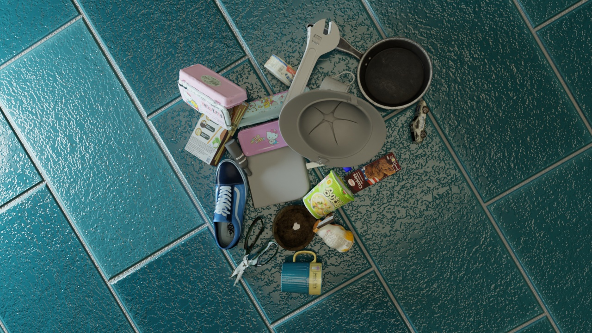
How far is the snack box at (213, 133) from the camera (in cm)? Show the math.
Edge pixels: (244, 101), (209, 164)
Real span ≈ 18.9 cm
Apparent span = √((244 - 209)² + (164 - 101)²) = 72 px
Focal length ≈ 420 px
Depth = focal length × real span / apparent span = 420 × 18.9 / 72 = 110.2 cm
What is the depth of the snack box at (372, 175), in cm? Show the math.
Edge pixels: (348, 186), (397, 160)
Real span ≈ 14.7 cm
Apparent span = √((397 - 348)² + (186 - 160)²) = 55 px
Depth = focal length × real span / apparent span = 420 × 14.7 / 55 = 112.3 cm
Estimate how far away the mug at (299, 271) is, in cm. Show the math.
Edge pixels: (302, 250), (302, 293)
Real span ≈ 11.5 cm
Apparent span = 293 - 250 = 43 px
Depth = focal length × real span / apparent span = 420 × 11.5 / 43 = 112.3 cm
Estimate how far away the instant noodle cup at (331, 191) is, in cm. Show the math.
Edge pixels: (308, 210), (344, 183)
Real span ≈ 11.8 cm
Apparent span = √((344 - 308)² + (210 - 183)²) = 45 px
Depth = focal length × real span / apparent span = 420 × 11.8 / 45 = 110.1 cm
